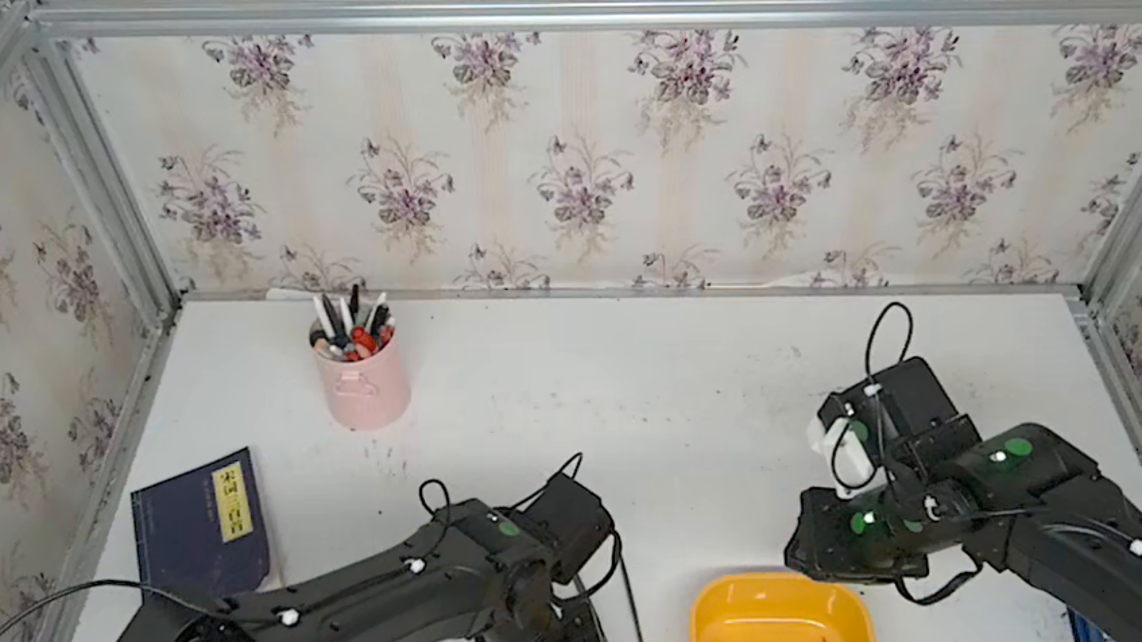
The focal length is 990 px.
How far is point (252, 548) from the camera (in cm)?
97.7
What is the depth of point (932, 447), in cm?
64.0
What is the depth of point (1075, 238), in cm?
122.4
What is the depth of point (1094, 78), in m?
1.059
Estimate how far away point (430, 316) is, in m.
1.220
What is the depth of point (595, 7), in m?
0.962
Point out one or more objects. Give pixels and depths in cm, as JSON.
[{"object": "pens in cup", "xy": [347, 331], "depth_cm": 106.1}, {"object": "pink pen cup", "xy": [371, 391], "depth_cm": 103.8}]
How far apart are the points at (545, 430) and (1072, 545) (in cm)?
66.0
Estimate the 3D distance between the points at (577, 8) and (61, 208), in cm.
60.0
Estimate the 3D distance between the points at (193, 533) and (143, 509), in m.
0.066
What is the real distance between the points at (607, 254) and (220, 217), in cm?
46.9
